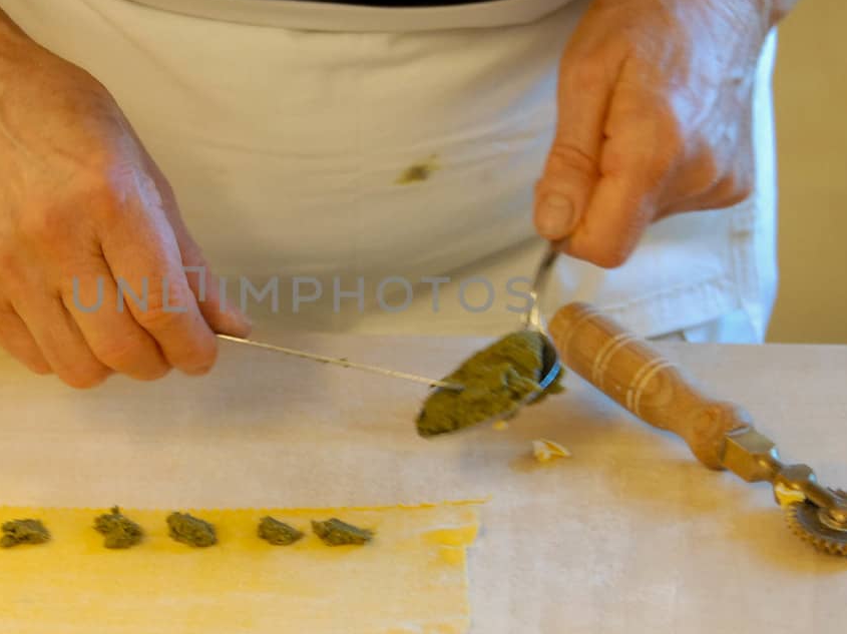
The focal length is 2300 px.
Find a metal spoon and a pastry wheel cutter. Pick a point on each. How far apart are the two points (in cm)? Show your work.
Metal spoon: at (507, 405), depth ≈ 87.6 cm
Pastry wheel cutter: at (717, 432), depth ≈ 85.3 cm
Offset in the image plane ≈ 7.7 cm
Depth offset = 87.6 − 85.3 = 2.3 cm
Total distance = √(offset in the image plane² + depth offset²) = √(7.7² + 2.3²) = 8.0 cm
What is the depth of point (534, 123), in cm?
99.5
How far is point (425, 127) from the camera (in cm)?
97.5
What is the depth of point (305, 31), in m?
0.943
